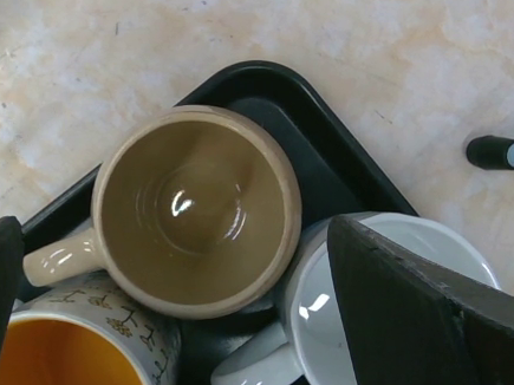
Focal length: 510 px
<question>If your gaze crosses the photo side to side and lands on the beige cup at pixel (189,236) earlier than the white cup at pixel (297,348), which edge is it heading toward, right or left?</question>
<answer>right</answer>
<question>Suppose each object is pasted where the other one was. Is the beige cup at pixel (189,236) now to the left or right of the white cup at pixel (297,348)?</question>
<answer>right</answer>
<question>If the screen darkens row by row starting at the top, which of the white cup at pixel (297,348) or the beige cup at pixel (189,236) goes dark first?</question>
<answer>the beige cup</answer>
